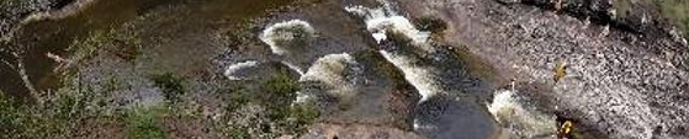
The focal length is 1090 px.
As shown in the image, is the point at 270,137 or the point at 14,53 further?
the point at 14,53

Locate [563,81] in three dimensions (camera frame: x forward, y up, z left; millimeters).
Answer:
(30864, -350, -6282)

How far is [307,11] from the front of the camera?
31.9 meters

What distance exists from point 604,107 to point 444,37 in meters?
5.14

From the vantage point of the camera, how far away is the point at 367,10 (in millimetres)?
32633

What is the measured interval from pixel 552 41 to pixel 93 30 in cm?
1352

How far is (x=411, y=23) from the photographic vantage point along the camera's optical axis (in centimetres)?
3237

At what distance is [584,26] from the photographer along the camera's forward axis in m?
34.5

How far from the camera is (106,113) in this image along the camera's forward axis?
22.1 m

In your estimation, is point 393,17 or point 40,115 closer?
point 40,115

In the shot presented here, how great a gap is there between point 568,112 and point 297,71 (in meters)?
7.51

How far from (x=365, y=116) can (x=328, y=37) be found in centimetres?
440

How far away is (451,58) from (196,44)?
7.14m

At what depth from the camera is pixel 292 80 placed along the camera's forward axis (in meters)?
27.5

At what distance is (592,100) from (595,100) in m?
0.12

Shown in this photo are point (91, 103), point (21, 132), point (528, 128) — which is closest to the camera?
point (21, 132)

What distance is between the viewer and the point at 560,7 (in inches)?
1361

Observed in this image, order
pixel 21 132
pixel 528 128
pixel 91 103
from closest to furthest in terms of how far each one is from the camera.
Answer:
pixel 21 132 → pixel 91 103 → pixel 528 128

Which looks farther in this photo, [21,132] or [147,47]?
[147,47]

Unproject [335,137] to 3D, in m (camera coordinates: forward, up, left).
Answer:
(25.28, -1.58, 0.19)

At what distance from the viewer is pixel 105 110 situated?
22.7 m

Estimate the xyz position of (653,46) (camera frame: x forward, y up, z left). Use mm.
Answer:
(34671, 761, -9983)

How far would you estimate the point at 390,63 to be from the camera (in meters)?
29.6
